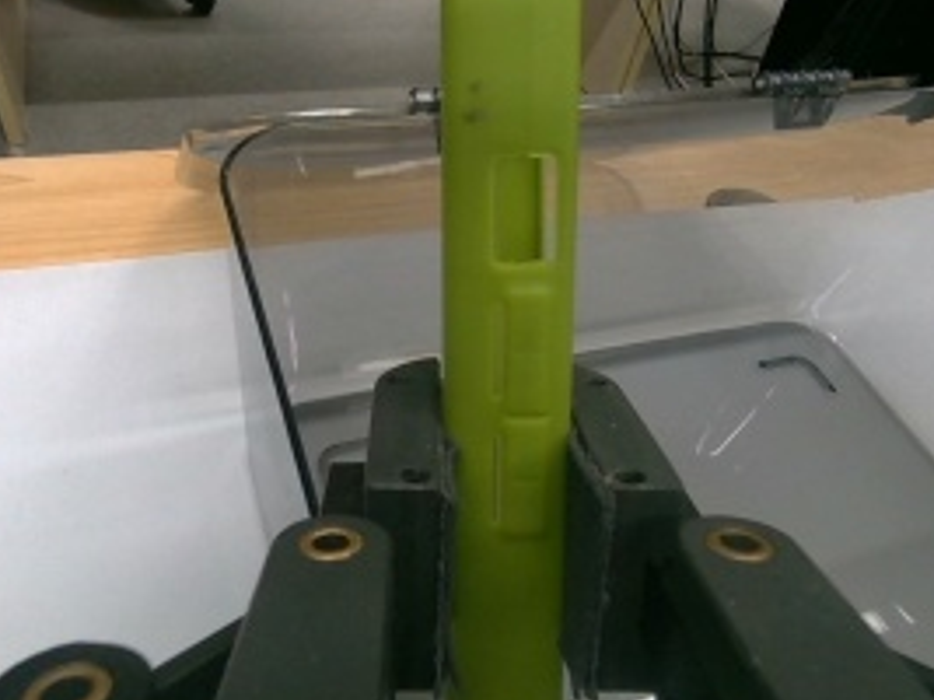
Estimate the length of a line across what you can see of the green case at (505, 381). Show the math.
Real span ≈ 1.5 cm
Edges: (442, 381), (571, 381)
Span in pixels = 571 − 442 = 129 px
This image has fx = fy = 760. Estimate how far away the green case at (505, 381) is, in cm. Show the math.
Distance from the camera = focal length × real span / span in pixels = 760 × 1.5 / 129 = 8.8 cm
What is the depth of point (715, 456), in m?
0.247
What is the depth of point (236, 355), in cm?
25.0
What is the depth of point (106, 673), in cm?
6.0
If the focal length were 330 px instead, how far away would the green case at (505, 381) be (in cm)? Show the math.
Distance from the camera = focal length × real span / span in pixels = 330 × 1.5 / 129 = 3.8 cm
